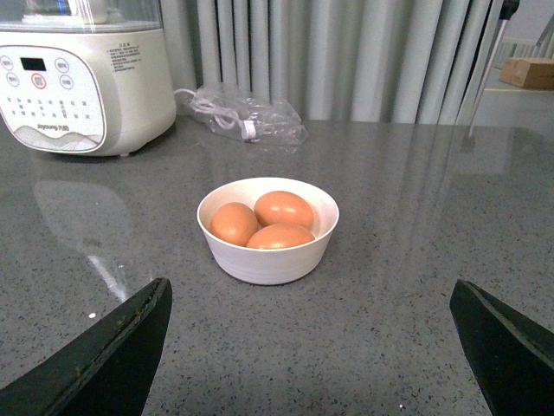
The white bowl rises 46 mm from the table.
